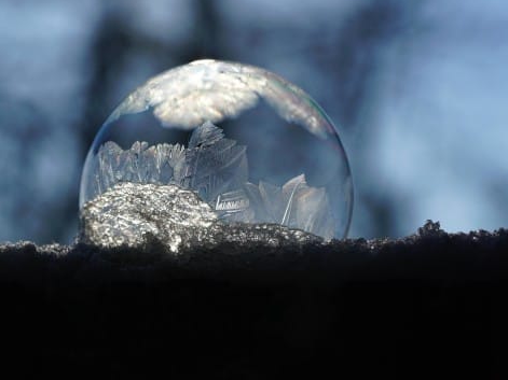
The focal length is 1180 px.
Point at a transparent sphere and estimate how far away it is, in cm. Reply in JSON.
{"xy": [229, 148], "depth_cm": 18.4}
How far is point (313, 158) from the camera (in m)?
0.195
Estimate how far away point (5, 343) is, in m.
0.147
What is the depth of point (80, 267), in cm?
14.5
